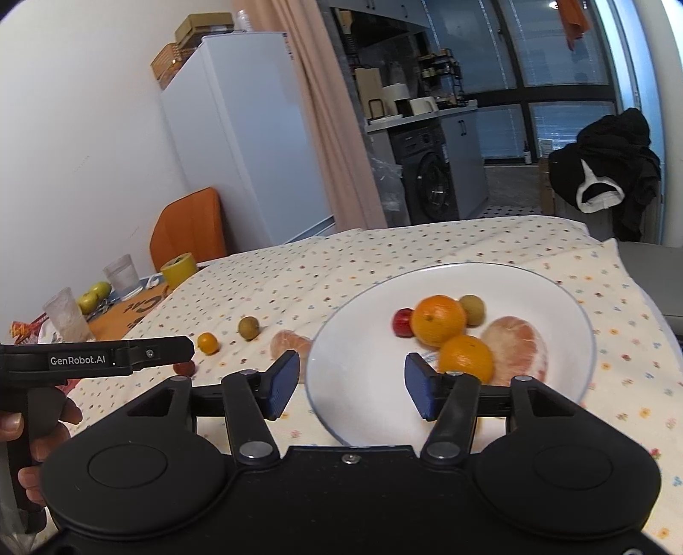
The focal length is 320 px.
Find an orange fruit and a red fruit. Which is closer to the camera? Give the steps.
Orange fruit: pixel (439, 319), depth ≈ 23.3 cm
Red fruit: pixel (401, 319), depth ≈ 26.8 cm
Comparison: 23.3 < 26.8
Closer: orange fruit
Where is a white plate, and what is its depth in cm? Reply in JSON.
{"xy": [359, 398], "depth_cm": 22.2}
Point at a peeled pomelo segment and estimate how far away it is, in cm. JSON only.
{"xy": [515, 343], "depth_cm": 19.8}
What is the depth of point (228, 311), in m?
0.432
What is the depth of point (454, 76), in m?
2.176
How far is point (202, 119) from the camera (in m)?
1.008
